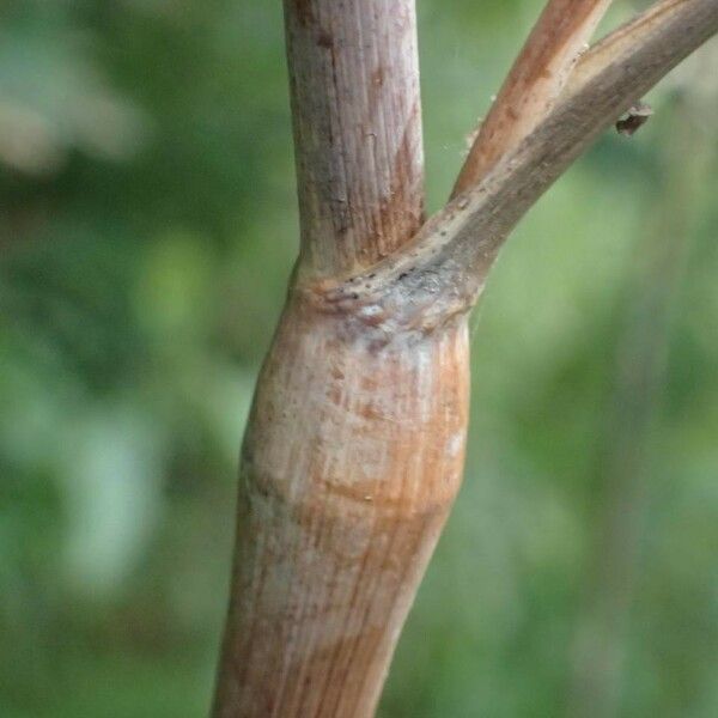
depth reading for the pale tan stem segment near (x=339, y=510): 8.9 cm.
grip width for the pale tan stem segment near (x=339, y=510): 0.9 cm.
